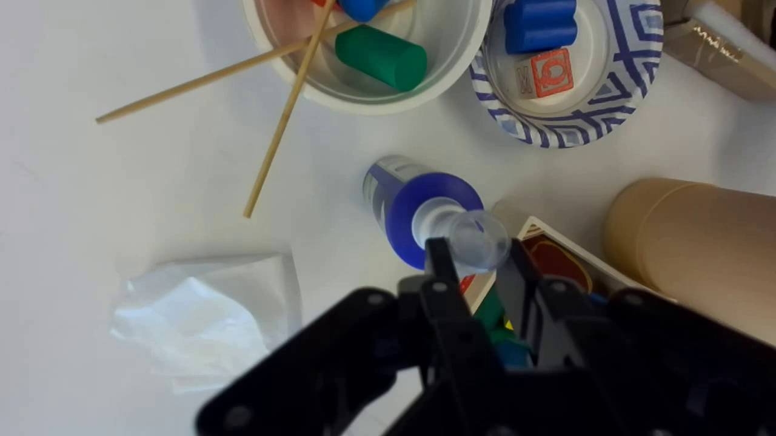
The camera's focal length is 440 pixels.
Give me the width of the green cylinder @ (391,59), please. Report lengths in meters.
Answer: I'd put it at 0.029 meters.
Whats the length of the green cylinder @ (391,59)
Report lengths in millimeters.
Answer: Around 66 millimeters, longest side.
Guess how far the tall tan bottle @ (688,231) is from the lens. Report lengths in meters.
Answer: 0.316 meters from the camera.
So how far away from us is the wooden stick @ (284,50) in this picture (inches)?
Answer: Its depth is about 10.6 inches.
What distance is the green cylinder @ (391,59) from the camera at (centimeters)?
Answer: Roughly 28.0 centimeters from the viewpoint.
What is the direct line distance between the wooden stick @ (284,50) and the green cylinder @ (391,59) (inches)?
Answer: My estimate is 2.6 inches.
